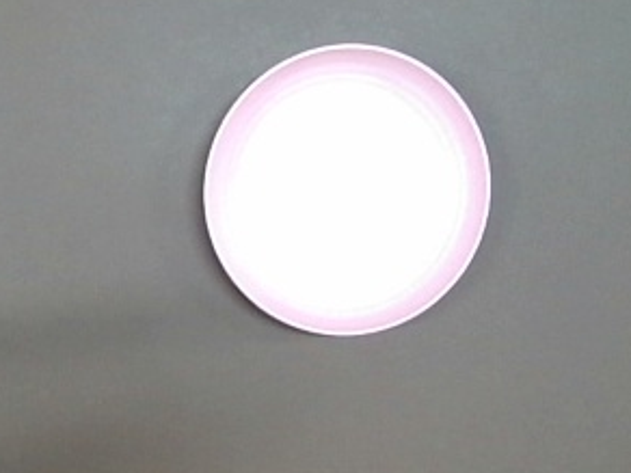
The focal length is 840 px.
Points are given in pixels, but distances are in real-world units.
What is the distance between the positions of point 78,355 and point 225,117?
0.652ft

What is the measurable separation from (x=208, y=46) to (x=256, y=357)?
0.726ft

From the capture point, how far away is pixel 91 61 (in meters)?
0.577

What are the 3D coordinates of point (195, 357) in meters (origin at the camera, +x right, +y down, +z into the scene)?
(-0.088, 0.088, 0.601)

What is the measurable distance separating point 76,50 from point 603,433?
0.478 meters

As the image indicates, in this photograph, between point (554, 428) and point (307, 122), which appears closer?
point (307, 122)

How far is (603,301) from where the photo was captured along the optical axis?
0.645 meters

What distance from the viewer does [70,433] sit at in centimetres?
59.0

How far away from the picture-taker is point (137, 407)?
59.7 cm

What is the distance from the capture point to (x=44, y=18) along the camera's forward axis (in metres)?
0.570

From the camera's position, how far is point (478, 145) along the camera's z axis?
1.992 ft

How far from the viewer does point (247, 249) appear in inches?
23.30

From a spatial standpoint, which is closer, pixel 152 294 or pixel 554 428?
pixel 152 294

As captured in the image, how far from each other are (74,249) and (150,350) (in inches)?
3.59

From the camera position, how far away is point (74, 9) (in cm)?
57.3

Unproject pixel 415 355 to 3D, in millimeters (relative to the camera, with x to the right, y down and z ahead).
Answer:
(73, 88, 626)

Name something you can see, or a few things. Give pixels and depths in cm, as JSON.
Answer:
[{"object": "pink plate", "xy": [346, 191], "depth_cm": 60.4}]
